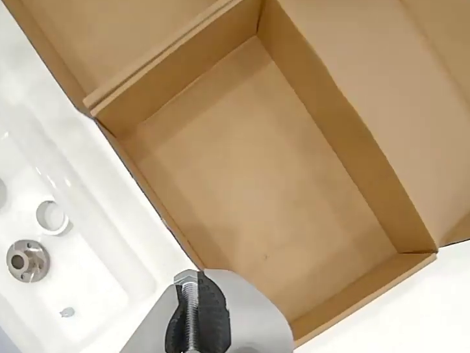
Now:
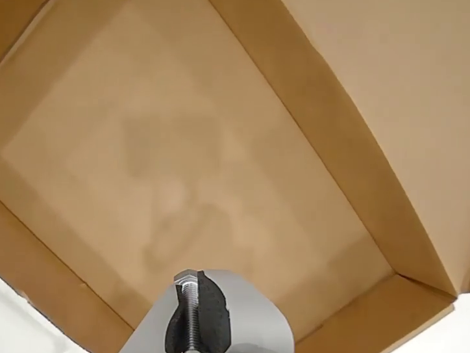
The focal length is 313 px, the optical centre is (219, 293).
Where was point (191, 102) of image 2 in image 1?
[272, 135]
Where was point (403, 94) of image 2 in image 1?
[396, 132]
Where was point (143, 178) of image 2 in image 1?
[237, 175]
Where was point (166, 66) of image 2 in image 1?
[261, 114]
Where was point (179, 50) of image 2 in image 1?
[270, 107]
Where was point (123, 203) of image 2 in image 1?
[222, 189]
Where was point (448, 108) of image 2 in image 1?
[425, 144]
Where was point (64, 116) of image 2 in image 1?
[197, 135]
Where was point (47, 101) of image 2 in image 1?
[189, 126]
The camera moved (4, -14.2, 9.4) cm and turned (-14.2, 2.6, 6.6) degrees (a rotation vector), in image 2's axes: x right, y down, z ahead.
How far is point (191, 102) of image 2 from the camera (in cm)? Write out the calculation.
Match in image 1: (272, 135)
Lens distortion: small
Without the rotation = (272, 135) rotated by (14.2, -2.6, -6.6) degrees = (239, 17)
Parallax in y = 17 - 102 = -85 px
Pixels from centre = 17 - 293 = -276 px
Depth = (focal length * move down - pixels from centre * move ahead) / parallax = (313 * (-14.2) - (-276) * 9.4) / (-85) = (-4444.6 - (-2594.4)) / (-85) = -1850.2 / (-85) = 21.8 cm
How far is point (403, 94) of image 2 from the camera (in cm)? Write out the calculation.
Match in image 1: (396, 132)
Lens distortion: too large to triangulate
Depth by eye: about 16.6 cm
